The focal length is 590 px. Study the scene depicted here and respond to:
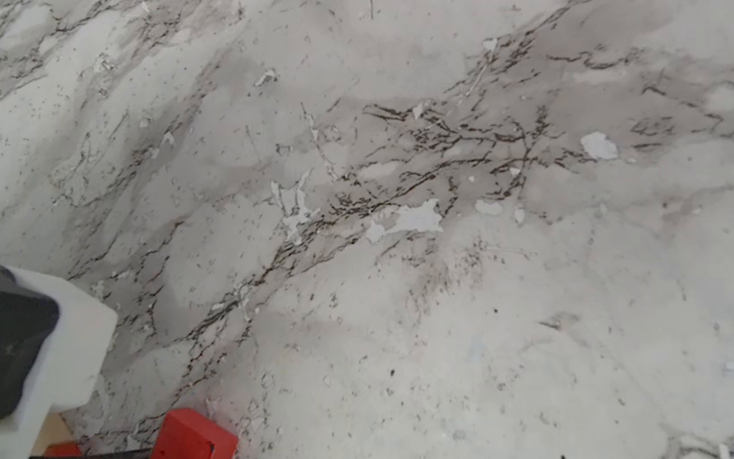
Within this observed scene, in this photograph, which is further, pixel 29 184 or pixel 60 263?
pixel 29 184

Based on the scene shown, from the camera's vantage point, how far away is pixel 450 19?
24.7cm

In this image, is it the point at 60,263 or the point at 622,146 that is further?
the point at 60,263

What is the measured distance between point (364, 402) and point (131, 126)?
0.606 feet

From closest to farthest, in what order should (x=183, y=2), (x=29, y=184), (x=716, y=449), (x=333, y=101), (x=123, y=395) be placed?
(x=716, y=449)
(x=333, y=101)
(x=123, y=395)
(x=183, y=2)
(x=29, y=184)

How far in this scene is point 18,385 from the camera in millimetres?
151

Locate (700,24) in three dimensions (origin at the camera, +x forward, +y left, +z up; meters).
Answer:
(0.204, -0.121, 0.069)

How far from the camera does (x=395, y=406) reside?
0.232 m

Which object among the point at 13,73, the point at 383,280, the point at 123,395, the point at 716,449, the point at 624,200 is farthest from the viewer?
the point at 13,73

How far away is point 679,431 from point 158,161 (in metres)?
0.252

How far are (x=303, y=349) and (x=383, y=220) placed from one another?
0.060 m

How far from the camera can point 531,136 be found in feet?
0.737

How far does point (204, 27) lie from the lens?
306mm

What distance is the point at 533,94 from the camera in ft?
0.745

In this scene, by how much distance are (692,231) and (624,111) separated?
4.6 cm

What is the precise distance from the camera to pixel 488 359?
0.220m

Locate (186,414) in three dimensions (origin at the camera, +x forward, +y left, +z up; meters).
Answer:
(0.259, 0.075, -0.071)

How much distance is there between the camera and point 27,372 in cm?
15.2

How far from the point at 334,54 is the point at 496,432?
16.4cm

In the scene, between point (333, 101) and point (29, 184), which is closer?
point (333, 101)

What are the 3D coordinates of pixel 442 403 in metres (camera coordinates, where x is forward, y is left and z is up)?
(0.224, -0.029, -0.059)

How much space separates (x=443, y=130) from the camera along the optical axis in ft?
0.790
